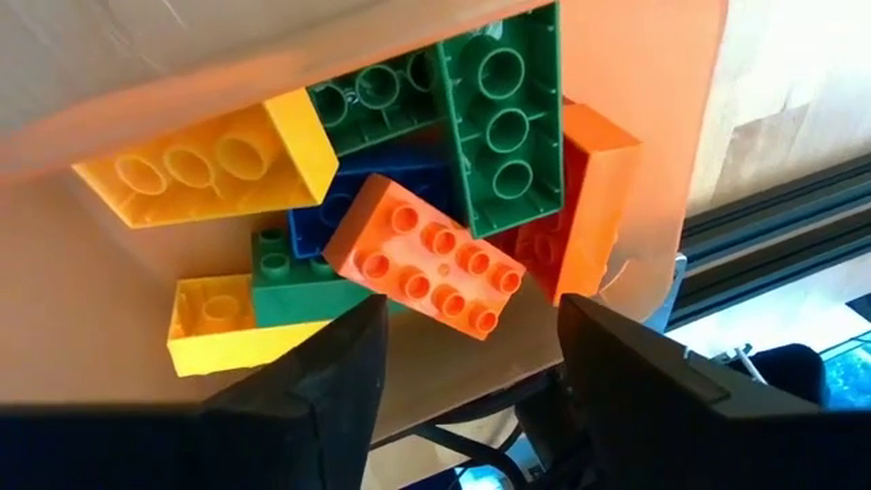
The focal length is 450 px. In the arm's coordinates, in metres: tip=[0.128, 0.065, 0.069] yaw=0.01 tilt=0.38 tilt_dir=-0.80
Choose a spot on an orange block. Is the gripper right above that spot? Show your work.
Orange block: at (400, 249)
Spot straight below the gripper: (437, 237)
Offset right in the picture ≈ -0.012 m
Offset up in the picture ≈ -0.002 m
Picture right, in the arm's axes = (cos(yaw), sin(yaw)) = (cos(0.01), sin(0.01)) = (1.000, 0.010)
Picture up, in the arm's axes = (-sin(yaw), cos(yaw)) = (-0.010, 1.000)
Move = offset right × picture right + offset up × picture up = -0.012 × (1.000, 0.010) + (-0.002) × (-0.010, 1.000) = (-0.012, -0.002) m
New position = tip + move = (0.128, 0.065) + (-0.012, -0.002) = (0.116, 0.063) m
Length of the move = √((-0.012)² + (-0.002)²) = 0.012 m
Lined up (within 0.02 m)? 0.012 < 0.02, so yes
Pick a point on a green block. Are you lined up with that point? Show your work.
Green block: at (494, 63)
Spot straight below the gripper: (437, 237)
Offset right in the picture ≈ 0.017 m
Offset up in the picture ≈ 0.050 m
Picture right, in the arm's axes = (cos(yaw), sin(yaw)) = (cos(0.01), sin(0.01)) = (1.000, 0.010)
Picture up, in the arm's axes = (-sin(yaw), cos(yaw)) = (-0.010, 1.000)
Move = offset right × picture right + offset up × picture up = 0.017 × (1.000, 0.010) + 0.050 × (-0.010, 1.000) = (0.017, 0.050) m
New position = tip + move = (0.128, 0.065) + (0.017, 0.050) = (0.145, 0.115) m
Length of the move = √(0.017² + 0.050²) = 0.053 m
Lined up (within 0.02 m)? 0.053 ≥ 0.02, so no
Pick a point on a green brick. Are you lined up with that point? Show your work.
Green brick: at (301, 293)
Spot straight below the gripper: (437, 237)
Offset right in the picture ≈ -0.044 m
Offset up in the picture ≈ -0.021 m
Picture right, in the arm's axes = (cos(yaw), sin(yaw)) = (cos(0.01), sin(0.01)) = (1.000, 0.010)
Picture up, in the arm's axes = (-sin(yaw), cos(yaw)) = (-0.010, 1.000)
Move = offset right × picture right + offset up × picture up = -0.044 × (1.000, 0.010) + (-0.021) × (-0.010, 1.000) = (-0.044, -0.021) m
New position = tip + move = (0.128, 0.065) + (-0.044, -0.021) = (0.084, 0.044) m
Length of the move = √((-0.044)² + (-0.021)²) = 0.049 m
Lined up (within 0.02 m)? 0.049 ≥ 0.02, so no
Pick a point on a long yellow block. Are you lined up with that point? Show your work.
Long yellow block: at (215, 342)
Spot straight below the gripper: (437, 237)
Offset right in the picture ≈ -0.076 m
Offset up in the picture ≈ -0.035 m
Picture right, in the arm's axes = (cos(yaw), sin(yaw)) = (cos(0.01), sin(0.01)) = (1.000, 0.010)
Picture up, in the arm's axes = (-sin(yaw), cos(yaw)) = (-0.010, 1.000)
Move = offset right × picture right + offset up × picture up = -0.076 × (1.000, 0.010) + (-0.035) × (-0.010, 1.000) = (-0.076, -0.036) m
New position = tip + move = (0.128, 0.065) + (-0.076, -0.036) = (0.052, 0.029) m
Length of the move = √((-0.076)² + (-0.036)²) = 0.084 m
Lined up (within 0.02 m)? 0.084 ≥ 0.02, so no
